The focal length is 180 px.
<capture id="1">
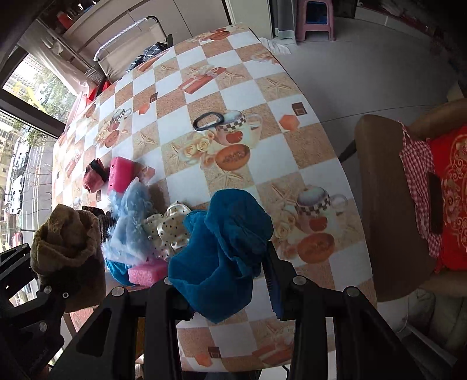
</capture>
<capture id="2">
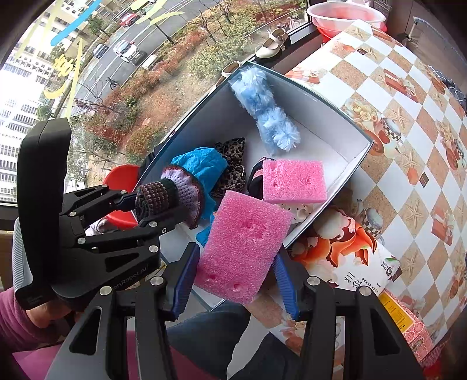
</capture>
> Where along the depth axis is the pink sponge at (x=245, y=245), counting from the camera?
roughly 10.6cm
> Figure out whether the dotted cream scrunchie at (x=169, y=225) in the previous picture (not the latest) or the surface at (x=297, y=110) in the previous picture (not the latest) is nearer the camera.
the dotted cream scrunchie at (x=169, y=225) in the previous picture (not the latest)
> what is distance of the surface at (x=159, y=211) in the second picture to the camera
roughly 15.2cm
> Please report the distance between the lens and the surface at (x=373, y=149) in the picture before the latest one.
roughly 32.5cm
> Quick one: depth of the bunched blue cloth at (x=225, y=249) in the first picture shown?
roughly 8.5cm
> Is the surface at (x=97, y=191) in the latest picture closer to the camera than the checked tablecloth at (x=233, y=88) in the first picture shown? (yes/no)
yes
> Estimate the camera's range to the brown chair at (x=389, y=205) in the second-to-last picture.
roughly 30.0cm
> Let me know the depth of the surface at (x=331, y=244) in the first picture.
roughly 21.7cm
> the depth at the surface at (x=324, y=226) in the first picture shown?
roughly 22.4cm
